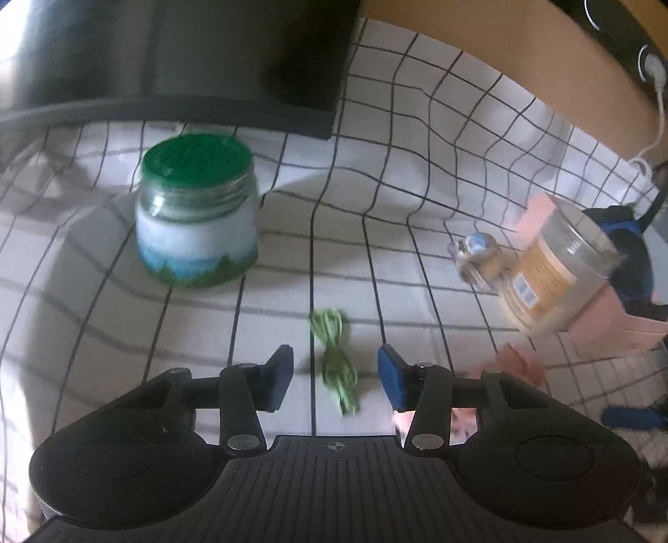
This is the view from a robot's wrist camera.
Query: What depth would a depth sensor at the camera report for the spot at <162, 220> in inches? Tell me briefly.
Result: The camera is separated from the spot at <162, 220> by 5.6 in.
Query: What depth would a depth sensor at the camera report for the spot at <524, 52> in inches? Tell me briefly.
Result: The camera is separated from the spot at <524, 52> by 9.3 in.
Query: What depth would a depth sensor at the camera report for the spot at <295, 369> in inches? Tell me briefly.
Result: The camera is separated from the spot at <295, 369> by 6.7 in.
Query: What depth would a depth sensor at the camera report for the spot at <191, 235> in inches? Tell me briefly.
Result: The camera is separated from the spot at <191, 235> by 5.9 in.
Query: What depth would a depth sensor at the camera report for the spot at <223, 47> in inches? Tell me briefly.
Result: The camera is separated from the spot at <223, 47> by 5.6 in.
